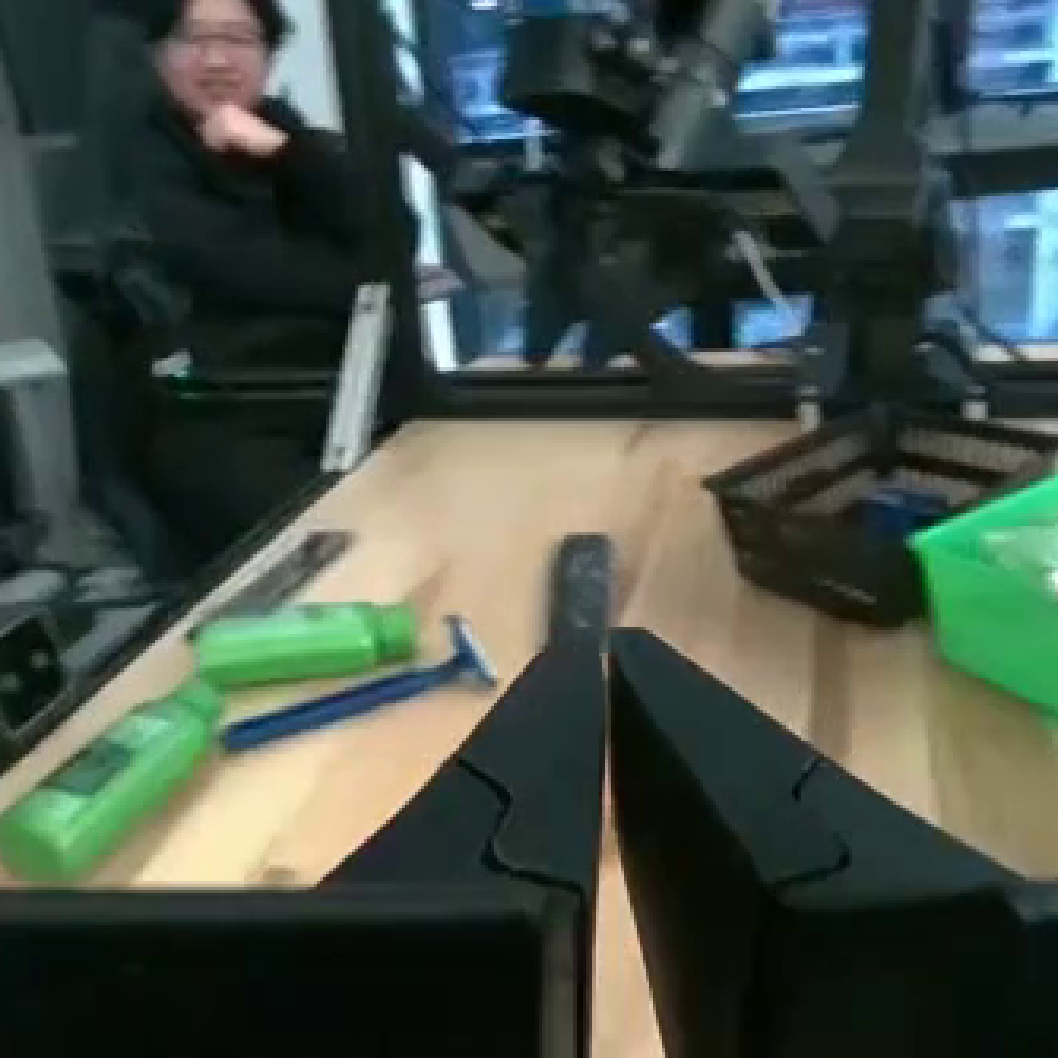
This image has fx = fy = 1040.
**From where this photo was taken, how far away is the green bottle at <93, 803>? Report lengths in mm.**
about 359 millimetres

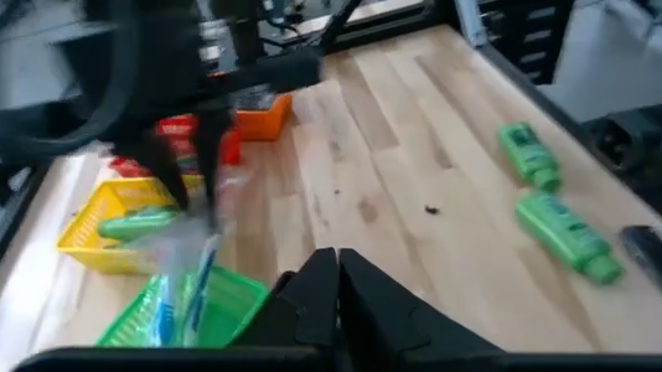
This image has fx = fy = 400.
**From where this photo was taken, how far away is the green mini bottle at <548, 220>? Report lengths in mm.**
about 370 millimetres

